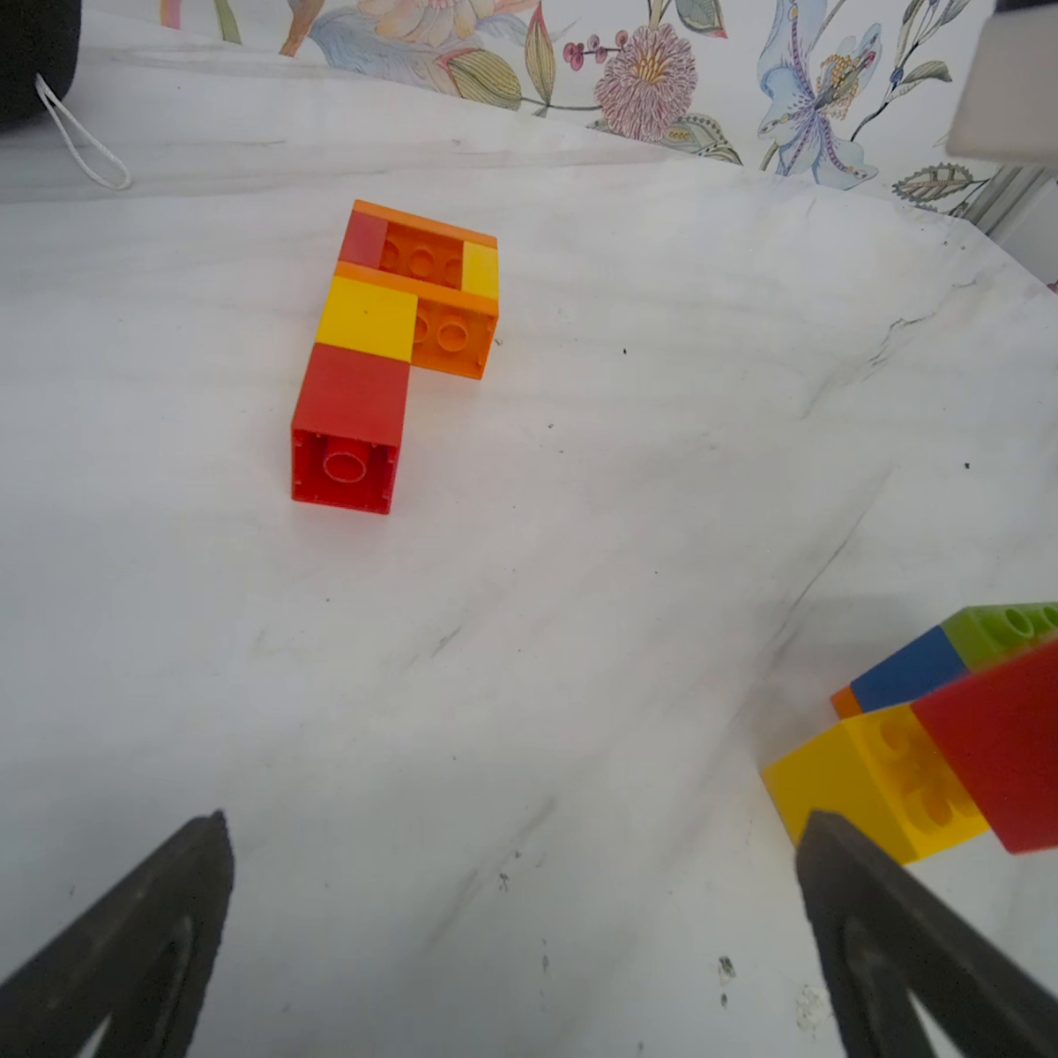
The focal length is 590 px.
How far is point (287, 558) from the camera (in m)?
0.18
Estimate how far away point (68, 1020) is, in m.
0.06
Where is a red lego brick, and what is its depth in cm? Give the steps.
Position in the image: (352, 406)
Edge pixels: (292, 419), (400, 437)
Span in pixels = √((400 − 292)² + (437 − 419)²) = 109 px
Actual span ≈ 3.1 cm
Depth = focal length × actual span / span in pixels = 590 × 3.1 / 109 = 16.8 cm
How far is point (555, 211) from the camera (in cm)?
37.7
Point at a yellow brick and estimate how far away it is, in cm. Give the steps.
Position in the image: (369, 314)
Edge pixels: (324, 308), (413, 327)
Span in pixels = √((413 − 324)² + (327 − 308)²) = 91 px
Actual span ≈ 3.1 cm
Depth = focal length × actual span / span in pixels = 590 × 3.1 / 91 = 20.1 cm
